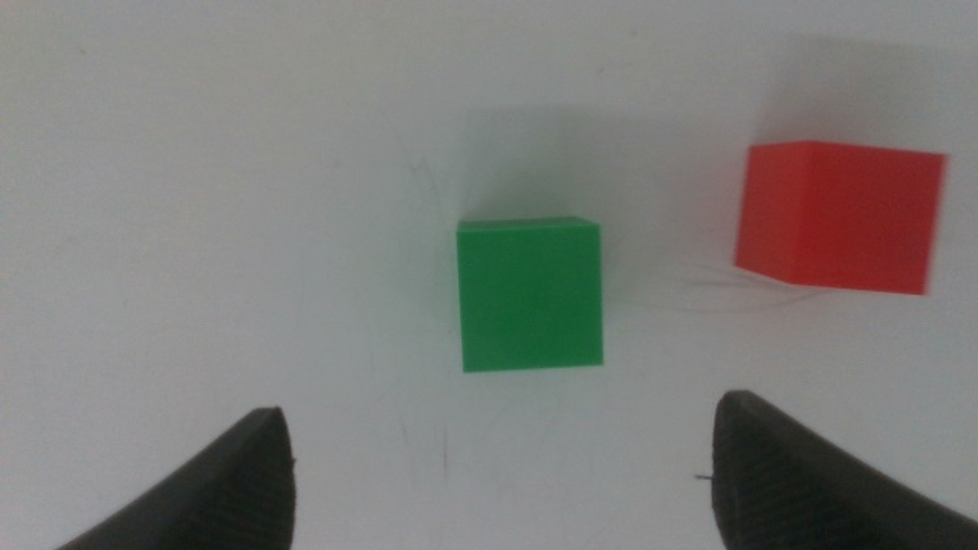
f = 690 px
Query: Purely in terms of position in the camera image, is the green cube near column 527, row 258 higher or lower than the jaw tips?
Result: Higher
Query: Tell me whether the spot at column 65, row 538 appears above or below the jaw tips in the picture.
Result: Below
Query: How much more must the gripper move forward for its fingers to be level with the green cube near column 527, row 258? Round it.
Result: Approx. 12 cm
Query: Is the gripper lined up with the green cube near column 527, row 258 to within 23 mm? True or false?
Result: True
